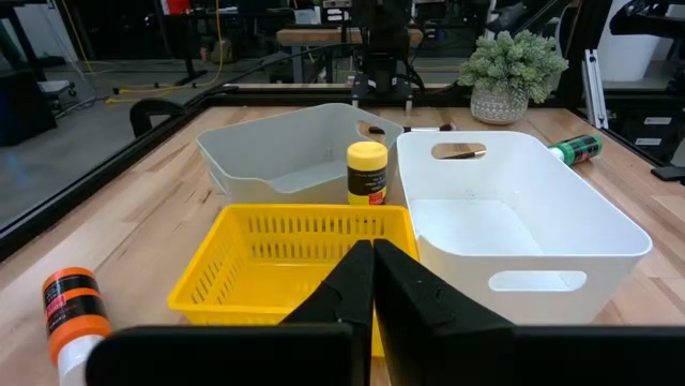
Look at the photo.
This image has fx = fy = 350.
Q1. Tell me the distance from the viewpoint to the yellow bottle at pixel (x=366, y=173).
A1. Roughly 0.283 m from the viewpoint.

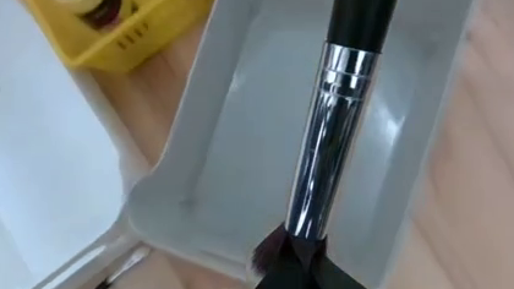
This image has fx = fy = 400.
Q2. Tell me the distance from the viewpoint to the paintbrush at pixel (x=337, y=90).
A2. Roughly 0.085 m from the viewpoint.

